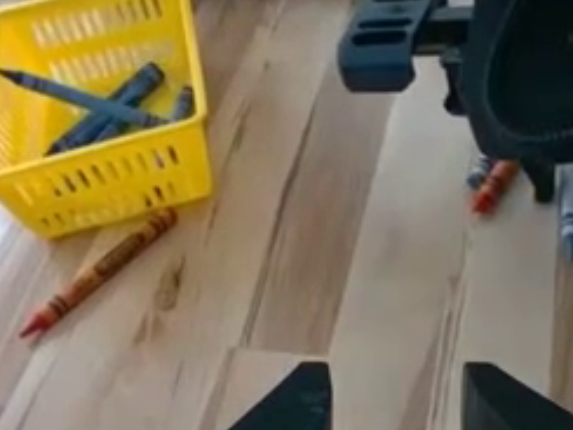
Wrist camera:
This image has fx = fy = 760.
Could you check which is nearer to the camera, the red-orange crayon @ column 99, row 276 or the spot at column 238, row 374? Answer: spot at column 238, row 374
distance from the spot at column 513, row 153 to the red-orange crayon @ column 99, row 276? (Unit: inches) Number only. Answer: 8.1
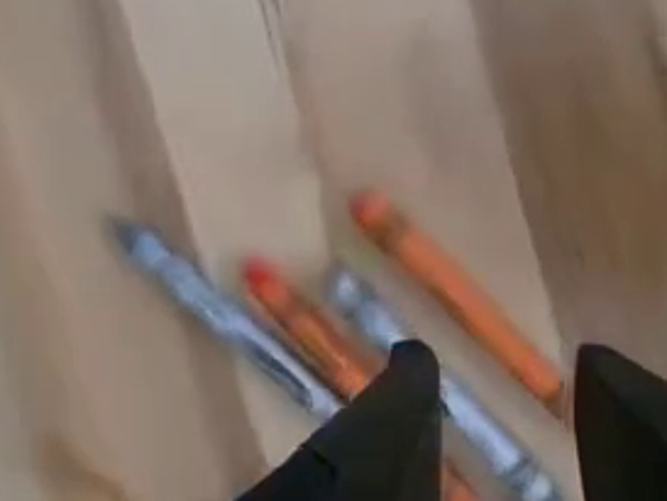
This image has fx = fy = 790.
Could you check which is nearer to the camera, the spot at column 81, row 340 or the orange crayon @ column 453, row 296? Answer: orange crayon @ column 453, row 296
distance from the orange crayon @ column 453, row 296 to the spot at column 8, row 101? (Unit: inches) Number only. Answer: 5.3
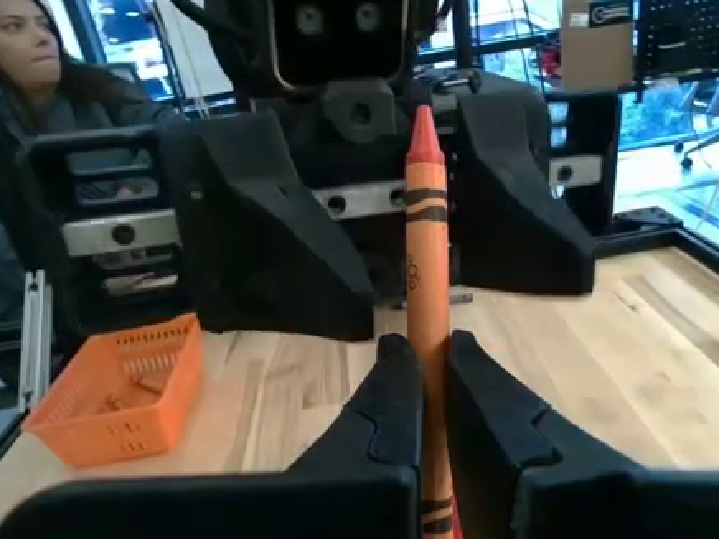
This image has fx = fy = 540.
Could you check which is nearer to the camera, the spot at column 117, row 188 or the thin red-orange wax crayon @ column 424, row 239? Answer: thin red-orange wax crayon @ column 424, row 239
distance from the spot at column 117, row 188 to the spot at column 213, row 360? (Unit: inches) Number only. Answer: 17.5
